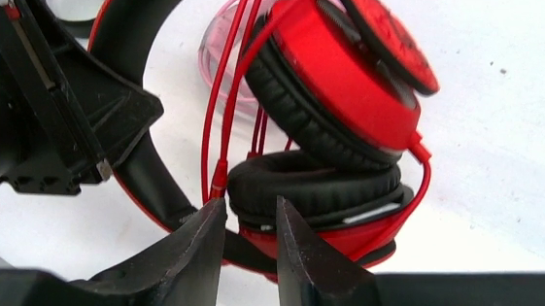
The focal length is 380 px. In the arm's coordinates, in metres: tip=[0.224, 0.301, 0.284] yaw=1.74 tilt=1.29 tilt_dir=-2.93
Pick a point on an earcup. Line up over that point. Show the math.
Earcup: at (326, 194)
Where the gripper would land: (256, 219)
Offset right in the picture ≈ 0.030 m
Offset up in the picture ≈ 0.006 m
Picture right, in the arm's axes = (cos(yaw), sin(yaw)) = (cos(1.74), sin(1.74)) = (-0.168, 0.986)
Picture up, in the arm's axes = (-sin(yaw), cos(yaw)) = (-0.986, -0.168)
Move = offset right × picture right + offset up × picture up = 0.030 × (-0.168, 0.986) + 0.006 × (-0.986, -0.168) = (-0.011, 0.029) m
Goal = tip + move = (0.224, 0.301) + (-0.011, 0.029) = (0.213, 0.330) m
Distance to move = √((-0.011)² + 0.029²) = 0.031 m
Lined up before moving (within 0.02 m)? 0.031 ≥ 0.02, so no
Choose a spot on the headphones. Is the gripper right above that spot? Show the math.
Headphones: at (337, 77)
Where the gripper would land: (256, 219)
Offset right in the picture ≈ 0.036 m
Offset up in the picture ≈ 0.044 m
Picture right, in the arm's axes = (cos(yaw), sin(yaw)) = (cos(1.74), sin(1.74)) = (-0.168, 0.986)
Picture up, in the arm's axes = (-sin(yaw), cos(yaw)) = (-0.986, -0.168)
Move = offset right × picture right + offset up × picture up = 0.036 × (-0.168, 0.986) + 0.044 × (-0.986, -0.168) = (-0.049, 0.028) m
Goal = tip + move = (0.224, 0.301) + (-0.049, 0.028) = (0.175, 0.329) m
Distance to move = √((-0.049)² + 0.028²) = 0.056 m
Lined up (within 0.02 m)? 0.056 ≥ 0.02, so no
